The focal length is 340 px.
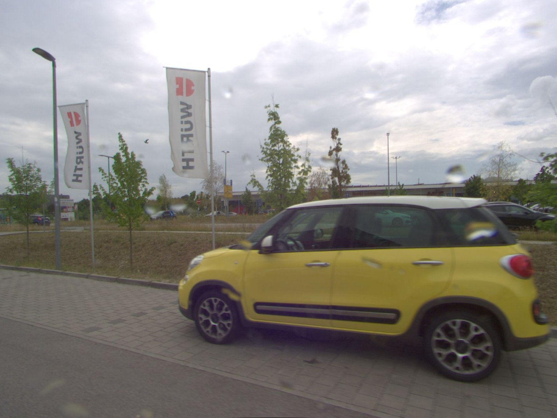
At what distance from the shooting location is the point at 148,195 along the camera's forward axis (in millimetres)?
13682

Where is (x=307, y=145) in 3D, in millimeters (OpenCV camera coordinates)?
(925, -1926, 10857)

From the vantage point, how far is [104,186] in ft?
44.3

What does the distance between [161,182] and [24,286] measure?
45174 millimetres

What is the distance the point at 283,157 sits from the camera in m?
9.91

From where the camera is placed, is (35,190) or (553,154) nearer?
(553,154)

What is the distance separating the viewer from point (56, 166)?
387 inches

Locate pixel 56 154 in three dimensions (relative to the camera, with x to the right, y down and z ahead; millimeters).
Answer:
(-6507, -1524, 9896)

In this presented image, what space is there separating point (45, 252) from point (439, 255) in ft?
69.6

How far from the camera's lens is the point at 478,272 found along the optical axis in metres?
3.05

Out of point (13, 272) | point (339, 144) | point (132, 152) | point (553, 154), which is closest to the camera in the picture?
point (553, 154)

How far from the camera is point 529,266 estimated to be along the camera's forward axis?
3057mm

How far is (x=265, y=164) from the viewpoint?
10.7m

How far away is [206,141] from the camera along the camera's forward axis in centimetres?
1287

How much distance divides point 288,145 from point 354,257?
27.2 feet

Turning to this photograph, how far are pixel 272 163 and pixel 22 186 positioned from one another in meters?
12.5

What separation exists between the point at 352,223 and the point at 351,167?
620 inches

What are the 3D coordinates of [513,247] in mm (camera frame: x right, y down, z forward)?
(2087, 332, 3084)

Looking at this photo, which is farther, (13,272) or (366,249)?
(13,272)

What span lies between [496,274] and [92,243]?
19.7 meters

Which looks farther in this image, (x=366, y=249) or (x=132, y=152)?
(x=132, y=152)

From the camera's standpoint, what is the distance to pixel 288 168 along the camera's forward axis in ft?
33.3

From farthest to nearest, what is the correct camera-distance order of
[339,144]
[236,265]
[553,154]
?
[339,144] → [553,154] → [236,265]
